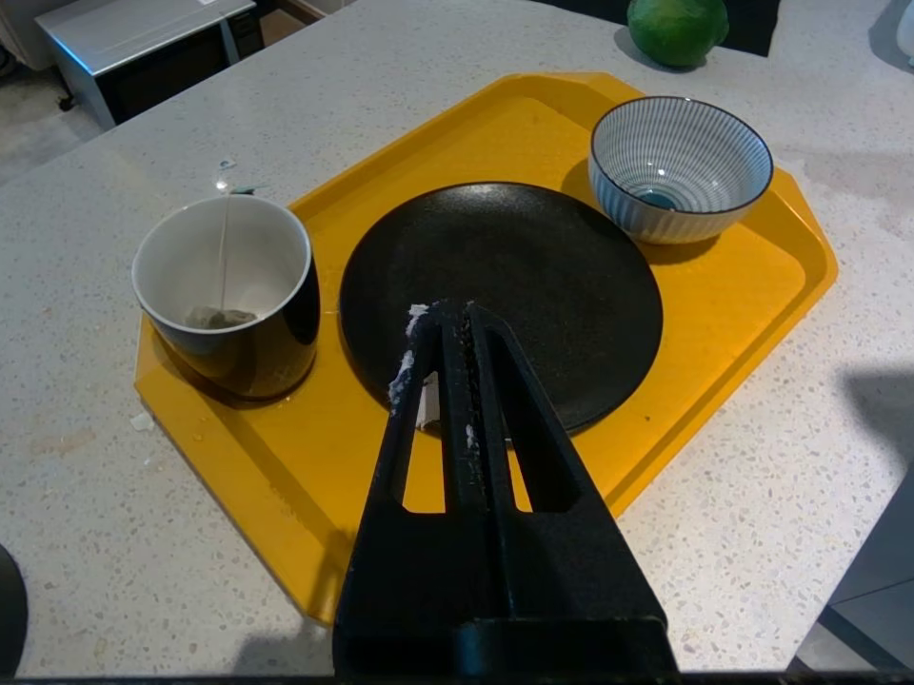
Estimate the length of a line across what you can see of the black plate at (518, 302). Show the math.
Physical size ≈ 20.5 cm
Opposite edges: (345, 272), (661, 327)
Size in the image = √((661 - 345)² + (327 - 272)²) = 321 px
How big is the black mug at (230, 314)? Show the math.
Physical size ≈ 11.0 cm
Opposite edges: (210, 198), (246, 398)
Size in the image = √((246 - 210)² + (398 - 198)²) = 203 px
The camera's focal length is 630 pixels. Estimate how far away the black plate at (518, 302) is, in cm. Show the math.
Depth = focal length × physical size / size in the image = 630 × 20.5 / 321 = 40.2 cm
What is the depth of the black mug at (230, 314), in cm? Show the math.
Depth = focal length × physical size / size in the image = 630 × 11.0 / 203 = 34.1 cm
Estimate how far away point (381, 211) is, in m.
0.470
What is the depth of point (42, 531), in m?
0.343
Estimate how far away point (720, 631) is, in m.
0.311
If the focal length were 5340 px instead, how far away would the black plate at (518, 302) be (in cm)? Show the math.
Depth = focal length × physical size / size in the image = 5340 × 20.5 / 321 = 341.0 cm
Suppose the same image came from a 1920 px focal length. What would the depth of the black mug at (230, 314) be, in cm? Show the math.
Depth = focal length × physical size / size in the image = 1920 × 11.0 / 203 = 104.0 cm
